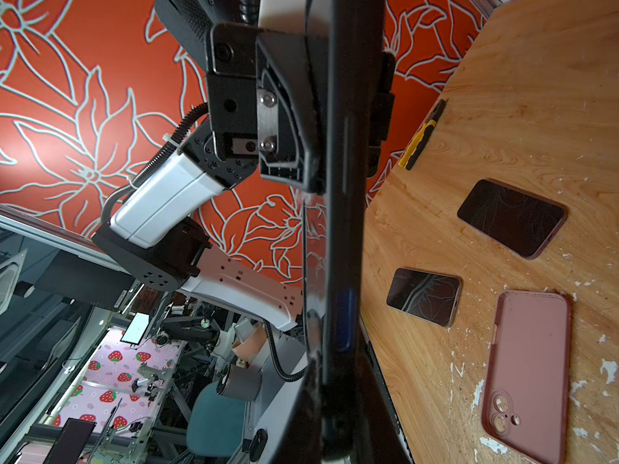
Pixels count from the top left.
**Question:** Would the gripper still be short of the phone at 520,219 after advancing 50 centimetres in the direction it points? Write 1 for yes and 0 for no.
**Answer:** 0

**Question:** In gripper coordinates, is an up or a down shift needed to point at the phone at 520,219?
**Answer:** down

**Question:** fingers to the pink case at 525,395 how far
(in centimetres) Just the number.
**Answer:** 29.5

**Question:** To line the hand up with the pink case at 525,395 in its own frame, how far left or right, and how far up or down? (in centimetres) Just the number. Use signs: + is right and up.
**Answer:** 19.3, -19.4

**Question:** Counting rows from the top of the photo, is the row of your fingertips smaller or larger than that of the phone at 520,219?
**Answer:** larger

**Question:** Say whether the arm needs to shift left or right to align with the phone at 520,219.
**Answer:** right

